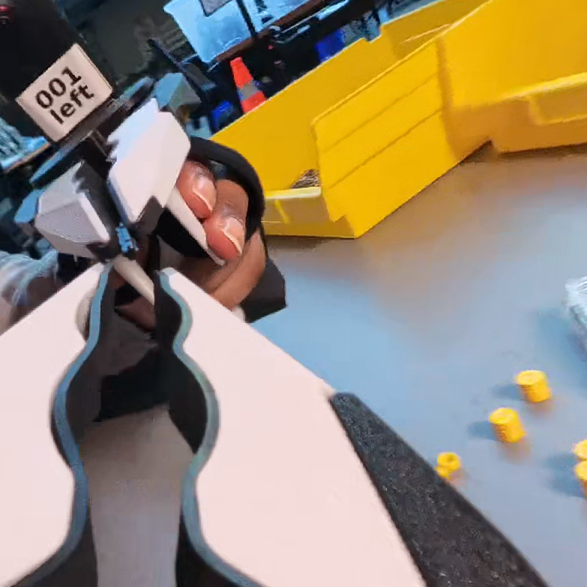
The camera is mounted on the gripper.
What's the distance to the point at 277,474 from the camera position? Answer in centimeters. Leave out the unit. 8.2
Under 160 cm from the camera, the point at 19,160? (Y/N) N
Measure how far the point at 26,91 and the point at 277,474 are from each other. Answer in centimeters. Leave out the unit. 25.5
